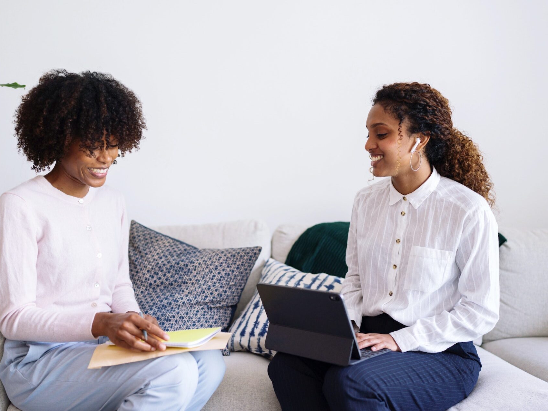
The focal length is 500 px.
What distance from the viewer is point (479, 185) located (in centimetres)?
148

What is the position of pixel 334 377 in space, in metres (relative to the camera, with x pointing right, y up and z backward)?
(0.14, -0.40, -1.18)

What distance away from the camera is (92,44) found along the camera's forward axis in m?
2.15

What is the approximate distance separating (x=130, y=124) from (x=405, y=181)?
800mm

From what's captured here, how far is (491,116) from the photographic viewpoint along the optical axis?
2369 mm

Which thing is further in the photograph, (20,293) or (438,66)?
(438,66)

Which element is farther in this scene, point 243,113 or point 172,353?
point 243,113

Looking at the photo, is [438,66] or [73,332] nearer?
[73,332]

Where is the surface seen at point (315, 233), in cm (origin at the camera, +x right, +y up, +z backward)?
(17, -12, -205)

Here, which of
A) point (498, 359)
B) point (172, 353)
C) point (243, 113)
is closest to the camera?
point (172, 353)

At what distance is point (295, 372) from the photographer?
4.27ft

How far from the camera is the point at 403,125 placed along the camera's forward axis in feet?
4.60

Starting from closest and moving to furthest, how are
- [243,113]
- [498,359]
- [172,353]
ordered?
1. [172,353]
2. [498,359]
3. [243,113]

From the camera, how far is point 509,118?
2.37 meters

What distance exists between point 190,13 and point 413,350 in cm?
168

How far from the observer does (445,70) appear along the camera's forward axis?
7.69 ft

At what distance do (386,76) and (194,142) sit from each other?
930 mm

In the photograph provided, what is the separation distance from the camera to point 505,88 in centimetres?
237

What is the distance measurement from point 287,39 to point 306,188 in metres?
0.68

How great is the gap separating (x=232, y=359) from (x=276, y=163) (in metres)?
0.96

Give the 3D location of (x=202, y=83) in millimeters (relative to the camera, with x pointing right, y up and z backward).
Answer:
(-319, 543, -2232)

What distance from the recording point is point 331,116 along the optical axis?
7.58ft

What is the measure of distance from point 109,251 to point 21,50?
3.86ft
